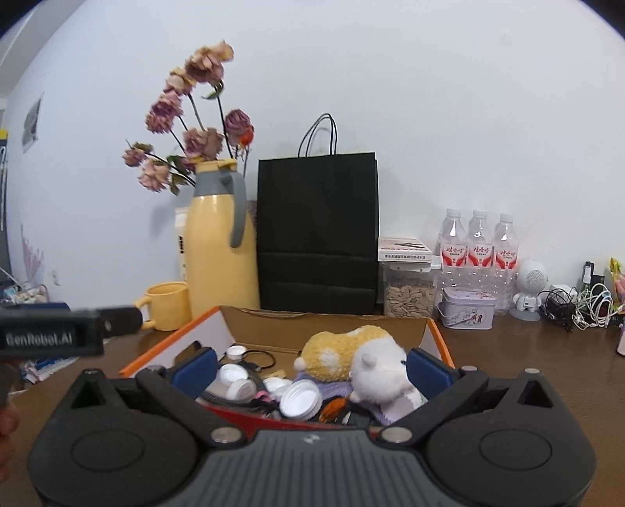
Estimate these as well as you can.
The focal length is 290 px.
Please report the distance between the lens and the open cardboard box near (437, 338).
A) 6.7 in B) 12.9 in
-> B) 12.9 in
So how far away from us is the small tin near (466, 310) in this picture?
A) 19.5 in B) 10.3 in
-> A) 19.5 in
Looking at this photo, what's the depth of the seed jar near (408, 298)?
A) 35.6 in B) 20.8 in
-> B) 20.8 in
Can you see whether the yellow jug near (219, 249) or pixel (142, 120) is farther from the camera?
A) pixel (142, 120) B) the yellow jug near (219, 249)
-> A) pixel (142, 120)
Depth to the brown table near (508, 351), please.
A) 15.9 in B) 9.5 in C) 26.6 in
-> A) 15.9 in
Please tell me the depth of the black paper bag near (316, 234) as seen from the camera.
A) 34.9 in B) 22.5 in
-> B) 22.5 in
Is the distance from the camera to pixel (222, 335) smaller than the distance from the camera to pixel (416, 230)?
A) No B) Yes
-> B) Yes
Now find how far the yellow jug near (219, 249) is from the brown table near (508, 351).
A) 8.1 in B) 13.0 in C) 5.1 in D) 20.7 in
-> D) 20.7 in
